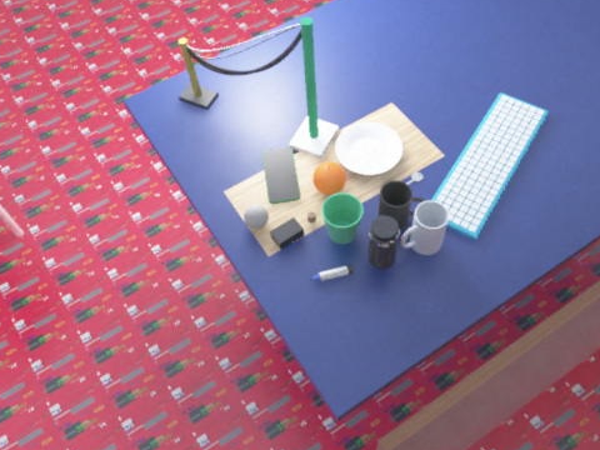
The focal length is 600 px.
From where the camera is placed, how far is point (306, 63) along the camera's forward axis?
4.213 feet

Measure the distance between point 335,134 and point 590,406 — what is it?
1.155 metres

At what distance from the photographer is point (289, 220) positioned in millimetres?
1355

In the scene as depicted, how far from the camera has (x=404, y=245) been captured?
4.200 feet

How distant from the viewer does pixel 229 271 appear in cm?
213.5

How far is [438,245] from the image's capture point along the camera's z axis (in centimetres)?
129.7

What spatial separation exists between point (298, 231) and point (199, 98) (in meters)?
0.508

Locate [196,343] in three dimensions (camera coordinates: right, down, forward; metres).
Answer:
(-0.343, 0.393, 2.001)

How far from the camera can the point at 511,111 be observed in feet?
4.919

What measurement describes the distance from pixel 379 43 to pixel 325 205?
0.629 m

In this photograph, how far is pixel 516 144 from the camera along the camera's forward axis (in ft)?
4.750

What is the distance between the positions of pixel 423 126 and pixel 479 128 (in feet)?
0.453

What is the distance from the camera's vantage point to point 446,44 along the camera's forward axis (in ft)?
5.464

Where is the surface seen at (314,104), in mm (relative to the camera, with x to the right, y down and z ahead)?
(34, -282, 1393)

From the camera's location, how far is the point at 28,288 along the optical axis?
2.152 metres

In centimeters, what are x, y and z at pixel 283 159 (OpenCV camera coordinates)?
(-4.2, -16.2, 147.5)
